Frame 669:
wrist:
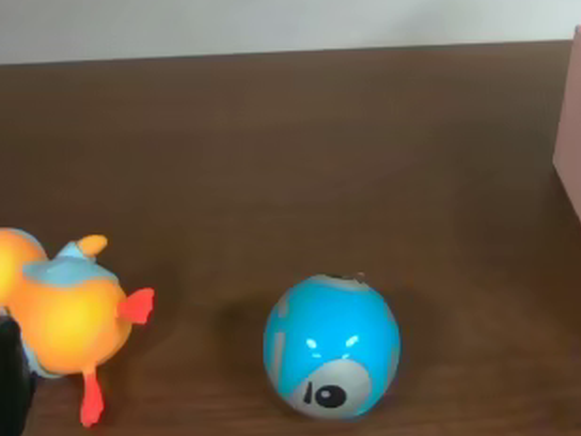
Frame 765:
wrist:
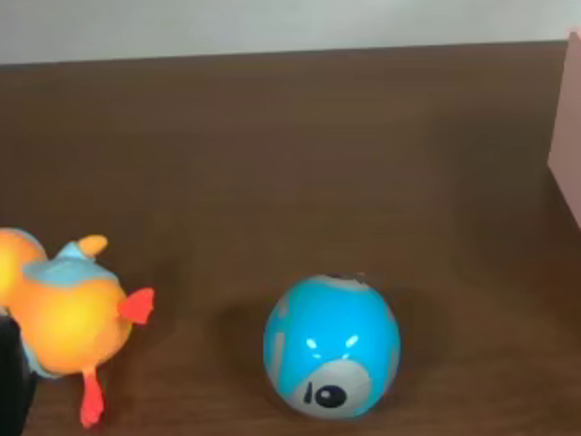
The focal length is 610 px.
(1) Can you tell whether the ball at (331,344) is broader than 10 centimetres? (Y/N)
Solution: N.
